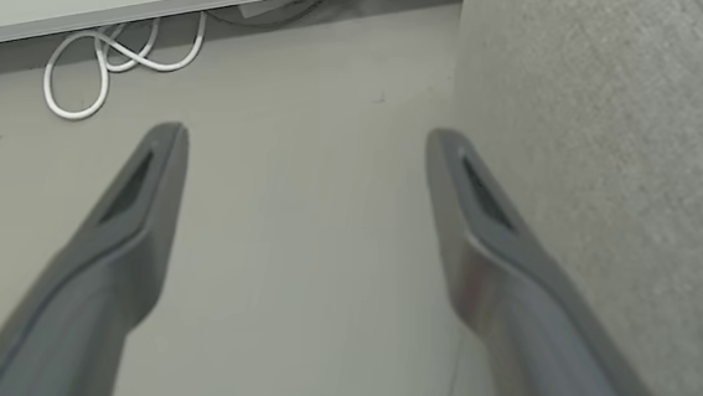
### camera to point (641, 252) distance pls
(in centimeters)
About 16.7 cm from the camera.

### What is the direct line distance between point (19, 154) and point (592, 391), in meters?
Roughly 0.684 m.

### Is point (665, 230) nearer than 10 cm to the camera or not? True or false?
false

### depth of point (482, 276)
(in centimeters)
About 8.3 cm.

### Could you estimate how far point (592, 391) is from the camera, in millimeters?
Somewhere near 67 mm.

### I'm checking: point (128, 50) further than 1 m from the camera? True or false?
false

